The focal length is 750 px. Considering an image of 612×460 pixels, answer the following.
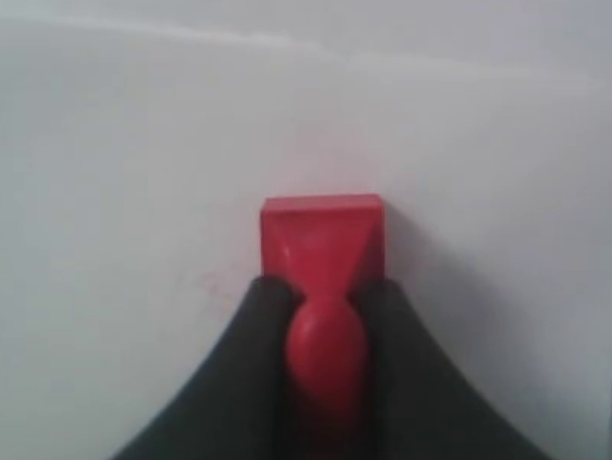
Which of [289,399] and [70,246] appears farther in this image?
[70,246]

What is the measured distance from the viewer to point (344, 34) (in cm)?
12.1

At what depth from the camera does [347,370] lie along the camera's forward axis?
0.327ft

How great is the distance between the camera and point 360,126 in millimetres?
124

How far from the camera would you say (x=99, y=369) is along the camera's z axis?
13.2cm

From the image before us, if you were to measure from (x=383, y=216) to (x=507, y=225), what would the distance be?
0.025 meters

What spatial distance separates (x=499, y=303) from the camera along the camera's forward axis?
128 millimetres

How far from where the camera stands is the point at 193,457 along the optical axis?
0.076m

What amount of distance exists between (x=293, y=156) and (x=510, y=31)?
4.1cm

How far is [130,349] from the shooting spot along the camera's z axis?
0.132 metres

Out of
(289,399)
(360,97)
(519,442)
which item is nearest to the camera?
(519,442)

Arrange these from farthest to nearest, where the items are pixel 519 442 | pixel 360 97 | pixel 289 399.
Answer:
pixel 360 97
pixel 289 399
pixel 519 442

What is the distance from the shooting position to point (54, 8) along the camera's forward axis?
122 mm

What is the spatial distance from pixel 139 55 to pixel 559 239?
3.00 inches

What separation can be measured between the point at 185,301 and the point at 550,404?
0.064 meters

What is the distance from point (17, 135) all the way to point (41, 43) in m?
0.016

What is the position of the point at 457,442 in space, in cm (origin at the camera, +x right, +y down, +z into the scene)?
(1.5, 2.1, 7.7)

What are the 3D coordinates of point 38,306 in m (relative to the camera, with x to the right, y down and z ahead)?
(-0.045, 0.013, 0.131)

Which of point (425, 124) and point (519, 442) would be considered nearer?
point (519, 442)

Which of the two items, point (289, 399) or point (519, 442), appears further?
point (289, 399)

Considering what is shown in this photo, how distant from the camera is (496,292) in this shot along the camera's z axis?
0.128 meters

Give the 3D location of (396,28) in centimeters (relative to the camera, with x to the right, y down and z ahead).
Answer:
(1.5, -3.3, 12.1)

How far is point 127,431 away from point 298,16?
7.6 centimetres
